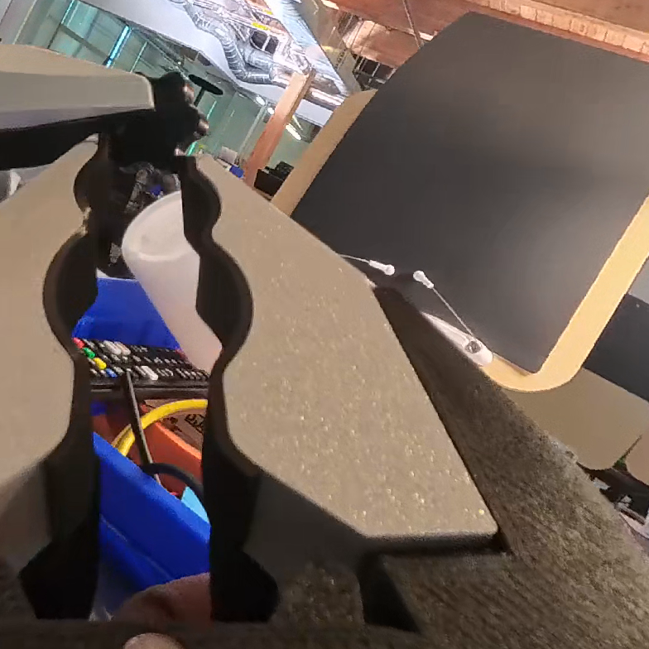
What's the camera's distance to the point at (593, 502)? Answer in cm. Tell me briefly. -> Roughly 8.1 cm.
For this image, determine the depth of the point at (492, 243). Answer in cm. Tell me briefly. -> Estimated at 71.8 cm.
I want to know how far the point at (92, 567) is from the camera. Answer in cm. Answer in a sentence. -> The depth is 28.5 cm.
If you stretched a string from the point at (92, 567) straight to the point at (309, 473), how long would it be? Answer in cm. Answer in a sentence. -> That's roughly 24.8 cm.
Could you figure out which of the point at (511, 51) and the point at (18, 597) is farther away? Answer in a sentence. -> The point at (511, 51) is farther.
What depth would a depth sensor at the camera report for the point at (309, 473)? Answer in cm. Tell me briefly. -> Depth: 7.5 cm.
Distance of the point at (249, 643) from the lens? Answer in cm. Tell me briefly. -> Estimated at 5.7 cm.
